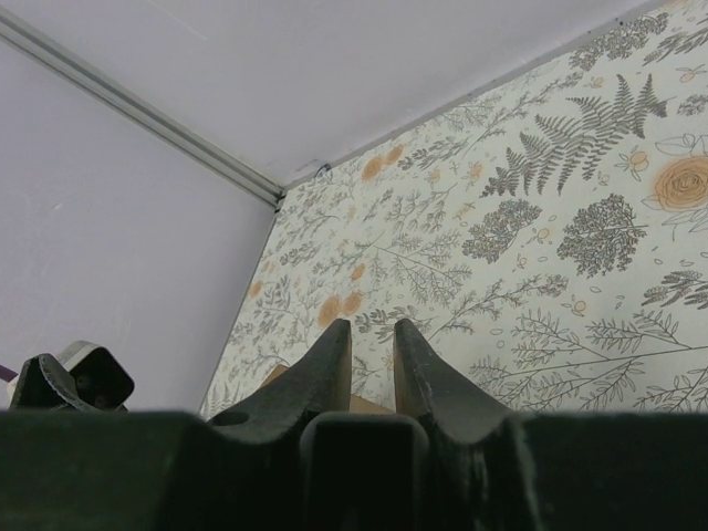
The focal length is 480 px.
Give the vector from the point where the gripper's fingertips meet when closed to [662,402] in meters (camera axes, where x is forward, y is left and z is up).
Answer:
(0.094, -0.157, -0.052)

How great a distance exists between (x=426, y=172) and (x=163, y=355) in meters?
0.508

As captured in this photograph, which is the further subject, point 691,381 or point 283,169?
point 283,169

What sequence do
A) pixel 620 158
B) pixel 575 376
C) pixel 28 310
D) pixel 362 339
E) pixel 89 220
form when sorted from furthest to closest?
pixel 89 220 > pixel 28 310 > pixel 362 339 > pixel 620 158 > pixel 575 376

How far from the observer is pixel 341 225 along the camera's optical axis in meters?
0.616

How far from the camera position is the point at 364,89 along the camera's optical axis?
60.3 cm

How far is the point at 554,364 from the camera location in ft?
0.985

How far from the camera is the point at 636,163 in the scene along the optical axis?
32.3 centimetres

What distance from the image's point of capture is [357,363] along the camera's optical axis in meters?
0.456

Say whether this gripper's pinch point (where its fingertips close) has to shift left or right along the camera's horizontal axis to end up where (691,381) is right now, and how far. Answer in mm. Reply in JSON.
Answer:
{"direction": "right", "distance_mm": 169}

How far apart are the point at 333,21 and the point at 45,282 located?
1.712ft

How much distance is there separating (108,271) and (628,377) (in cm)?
70.0

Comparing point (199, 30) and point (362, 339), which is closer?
point (362, 339)

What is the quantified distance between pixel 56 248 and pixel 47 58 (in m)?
0.273

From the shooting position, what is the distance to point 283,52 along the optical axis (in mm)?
587

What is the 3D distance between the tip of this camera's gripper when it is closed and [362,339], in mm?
323

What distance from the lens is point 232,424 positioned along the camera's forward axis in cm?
7.1

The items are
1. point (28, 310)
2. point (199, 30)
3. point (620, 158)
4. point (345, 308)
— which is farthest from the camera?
point (28, 310)

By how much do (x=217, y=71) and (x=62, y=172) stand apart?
0.274 metres

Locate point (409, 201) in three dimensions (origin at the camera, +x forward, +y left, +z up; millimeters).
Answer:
(520, -61, 69)

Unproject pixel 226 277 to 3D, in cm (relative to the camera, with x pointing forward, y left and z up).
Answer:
(83.7, 22.0, -2.0)

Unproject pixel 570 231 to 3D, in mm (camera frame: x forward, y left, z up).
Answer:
(338, -156, 24)

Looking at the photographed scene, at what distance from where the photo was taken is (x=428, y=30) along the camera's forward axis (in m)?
0.498

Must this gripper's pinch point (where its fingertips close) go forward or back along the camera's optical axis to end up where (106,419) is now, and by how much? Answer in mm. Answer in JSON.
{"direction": "back", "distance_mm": 115}

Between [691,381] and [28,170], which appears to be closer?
[691,381]

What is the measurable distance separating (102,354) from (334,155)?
1.735 feet

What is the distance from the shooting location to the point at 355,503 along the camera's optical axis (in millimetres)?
64
